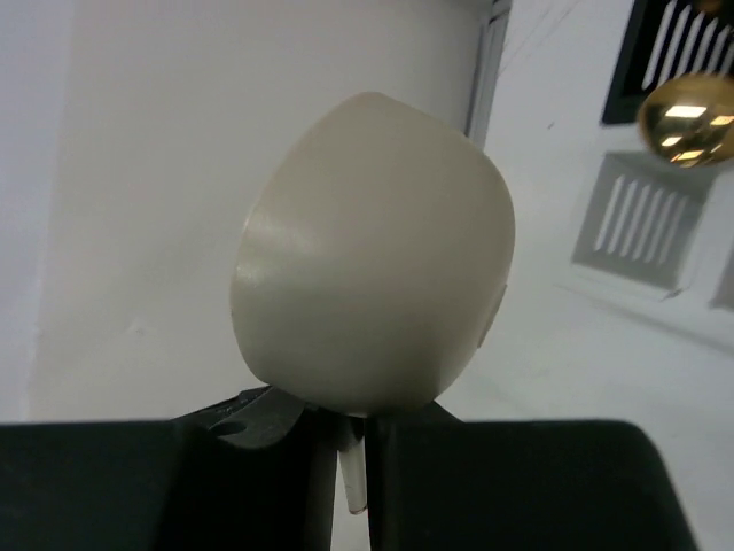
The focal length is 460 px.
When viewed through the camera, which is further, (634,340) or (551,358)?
(551,358)

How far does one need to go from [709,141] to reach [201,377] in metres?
0.67

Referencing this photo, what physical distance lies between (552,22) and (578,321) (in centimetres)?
36.0

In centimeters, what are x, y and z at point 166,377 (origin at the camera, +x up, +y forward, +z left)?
(-14.6, 67.0, 30.1)

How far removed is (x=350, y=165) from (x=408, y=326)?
31 millimetres

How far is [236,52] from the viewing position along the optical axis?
0.63 meters

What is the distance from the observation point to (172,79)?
608 millimetres

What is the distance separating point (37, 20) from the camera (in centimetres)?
54.2

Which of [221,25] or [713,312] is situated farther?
[221,25]

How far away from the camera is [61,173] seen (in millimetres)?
578

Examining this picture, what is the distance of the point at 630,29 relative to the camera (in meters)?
0.28

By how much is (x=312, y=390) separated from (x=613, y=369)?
40.1 cm

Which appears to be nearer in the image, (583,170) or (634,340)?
(634,340)

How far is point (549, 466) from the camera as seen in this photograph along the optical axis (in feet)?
0.10

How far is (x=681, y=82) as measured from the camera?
0.695 ft

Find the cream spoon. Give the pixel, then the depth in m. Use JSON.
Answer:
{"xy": [373, 258], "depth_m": 0.079}

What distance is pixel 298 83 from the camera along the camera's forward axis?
667 mm

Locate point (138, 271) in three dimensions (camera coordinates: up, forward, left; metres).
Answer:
(0.010, 0.632, 0.324)
